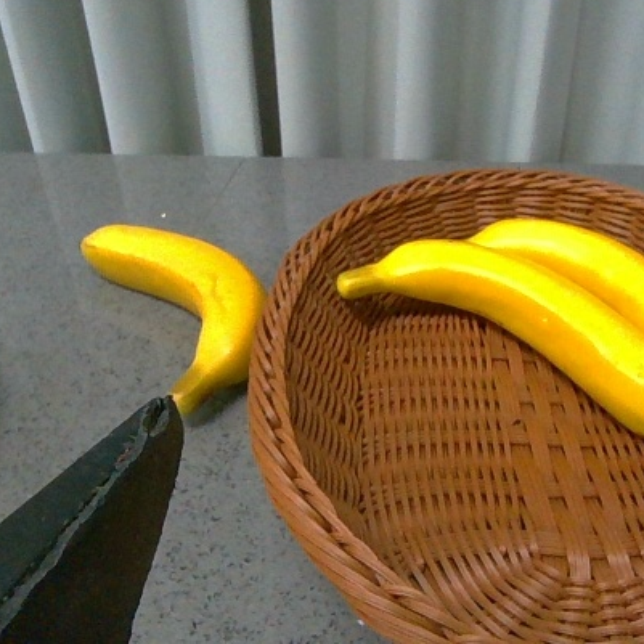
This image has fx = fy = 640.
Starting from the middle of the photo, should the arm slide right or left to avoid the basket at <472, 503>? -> left
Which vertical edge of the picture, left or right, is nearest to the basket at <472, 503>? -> right
